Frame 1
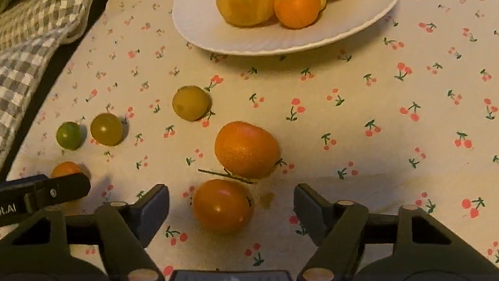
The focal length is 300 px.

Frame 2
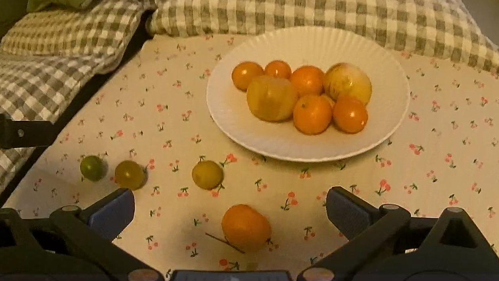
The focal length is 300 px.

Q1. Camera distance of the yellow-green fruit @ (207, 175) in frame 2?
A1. Roughly 10.4 inches.

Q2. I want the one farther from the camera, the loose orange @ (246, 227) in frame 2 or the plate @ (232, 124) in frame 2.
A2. The plate.

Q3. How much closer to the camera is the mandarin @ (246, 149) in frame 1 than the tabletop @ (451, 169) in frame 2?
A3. 2.7 inches.

